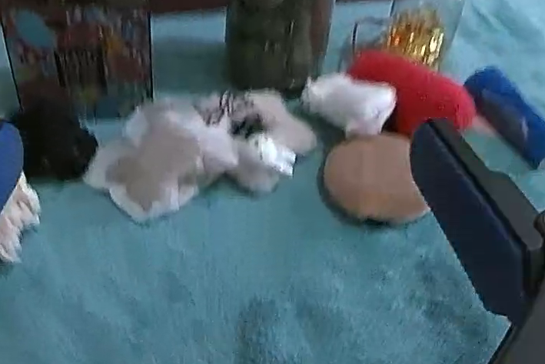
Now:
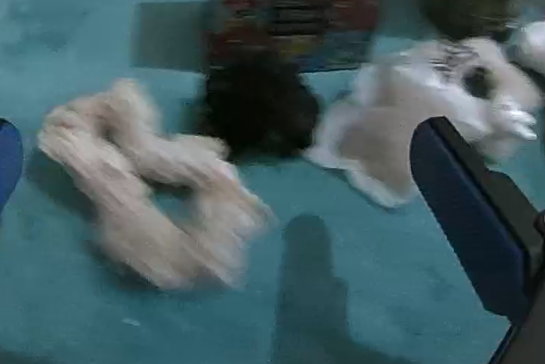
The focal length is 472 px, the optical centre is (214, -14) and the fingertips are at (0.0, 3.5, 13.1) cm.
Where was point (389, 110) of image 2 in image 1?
[150, 146]
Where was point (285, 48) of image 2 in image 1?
[75, 96]
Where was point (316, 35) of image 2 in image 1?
[99, 87]
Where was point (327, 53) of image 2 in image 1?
[114, 102]
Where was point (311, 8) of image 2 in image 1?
[89, 63]
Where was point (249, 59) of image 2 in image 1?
[38, 103]
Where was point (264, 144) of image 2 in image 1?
[41, 167]
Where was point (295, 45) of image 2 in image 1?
[83, 95]
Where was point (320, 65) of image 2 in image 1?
[114, 112]
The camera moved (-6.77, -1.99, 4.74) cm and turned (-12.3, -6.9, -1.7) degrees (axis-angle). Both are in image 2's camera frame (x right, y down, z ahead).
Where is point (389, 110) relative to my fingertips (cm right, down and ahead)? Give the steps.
Match in image 1: (150, 146)
Lens distortion: too large to triangulate
Depth by eye: about 15.4 cm
Right of the camera: about 6.1 cm
Down from the camera: about 4.4 cm
From the fingertips = (right, down, depth) - fingertips = (6.1, 4.4, 15.4) - (0.0, 3.5, 13.1) = (6.1, 0.9, 2.3) cm
Between the fingers? no
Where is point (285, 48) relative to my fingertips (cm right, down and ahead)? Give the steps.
Match in image 1: (75, 96)
Lens distortion: small
Without the rotation = (75, 96) rotated by (12.3, 6.9, 1.7) degrees = (136, -12)
Disparity in x = 136 - 285 = -149 px
Pixels from centre = 136 - 214 = -78 px
Depth = (focal length * move right - pixels from centre * move ahead) / disparity = (472 * (-6.77) - (-78) * 4.74) / (-149) = (-3195.44 - (-369.72)) / (-149) = -2825.72 / (-149) = 19.0 cm
Right of the camera = (x - centre x) * depth / focal length = (285 - 214) * 19.0 / 472 = 2.9 cm
Down from the camera = (y - centre y) * depth / focal length = (48 - (-14)) * 19.0 / 472 = 2.5 cm
From the fingertips = (right, down, depth) - fingertips = (2.9, 2.5, 19.0) - (0.0, 3.5, 13.1) = (2.9, -1.0, 5.9) cm
Between the fingers? no
